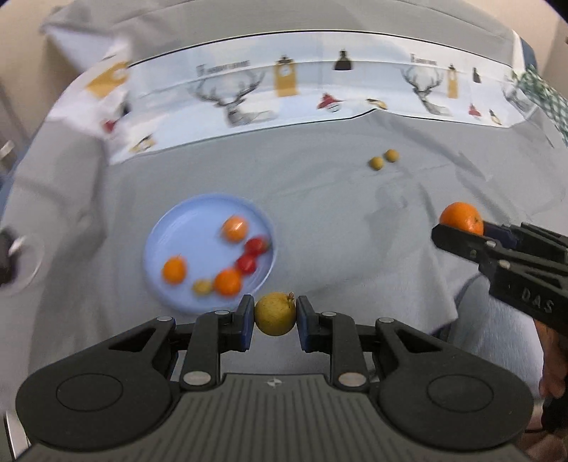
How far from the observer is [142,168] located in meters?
0.47

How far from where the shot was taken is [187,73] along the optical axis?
0.50 meters

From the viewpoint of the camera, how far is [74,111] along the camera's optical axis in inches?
13.77

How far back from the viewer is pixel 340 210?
16.75 inches

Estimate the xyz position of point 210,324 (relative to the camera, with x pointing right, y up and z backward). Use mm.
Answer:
(-25, -33, -93)

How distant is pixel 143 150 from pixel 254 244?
13.93 inches

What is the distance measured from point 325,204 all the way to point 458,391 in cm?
40.1

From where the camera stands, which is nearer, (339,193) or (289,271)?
(289,271)

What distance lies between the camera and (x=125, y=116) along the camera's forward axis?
0.52m

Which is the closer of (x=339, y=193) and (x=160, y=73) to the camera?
(x=339, y=193)

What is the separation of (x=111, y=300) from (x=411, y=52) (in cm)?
91.7

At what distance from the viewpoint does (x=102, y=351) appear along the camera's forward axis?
6.1cm

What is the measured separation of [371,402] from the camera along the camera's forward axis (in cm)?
4.8

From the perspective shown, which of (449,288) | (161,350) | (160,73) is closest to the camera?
(161,350)

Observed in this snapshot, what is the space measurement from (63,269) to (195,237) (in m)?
0.20

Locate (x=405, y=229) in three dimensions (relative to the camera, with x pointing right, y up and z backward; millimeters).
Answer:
(211, 14, -400)

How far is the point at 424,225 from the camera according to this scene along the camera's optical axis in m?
0.40

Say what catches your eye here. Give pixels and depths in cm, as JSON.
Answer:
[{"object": "small yellow fruit", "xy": [275, 315], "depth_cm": 12.5}, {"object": "blue plate", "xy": [185, 227], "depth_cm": 38.7}, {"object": "grey cloth", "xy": [320, 220], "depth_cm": 41.3}]
